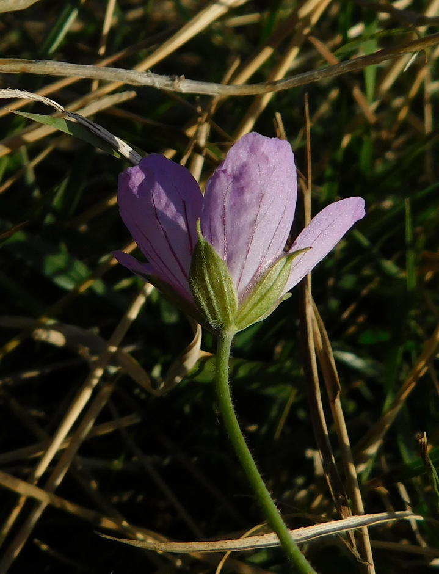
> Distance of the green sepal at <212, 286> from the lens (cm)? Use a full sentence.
The green sepal at <212, 286> is at a depth of 7.9 cm.
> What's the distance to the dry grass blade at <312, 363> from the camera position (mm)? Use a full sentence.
The distance from the camera to the dry grass blade at <312, 363> is 93 mm.
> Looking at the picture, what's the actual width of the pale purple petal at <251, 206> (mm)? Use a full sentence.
The pale purple petal at <251, 206> measures 7 mm across.
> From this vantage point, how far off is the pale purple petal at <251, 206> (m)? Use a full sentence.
Measured from the camera, the pale purple petal at <251, 206> is 0.078 m away.
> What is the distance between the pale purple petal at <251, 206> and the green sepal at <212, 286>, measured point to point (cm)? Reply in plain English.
Straight-line distance, the pale purple petal at <251, 206> to the green sepal at <212, 286>: 0.7 cm.
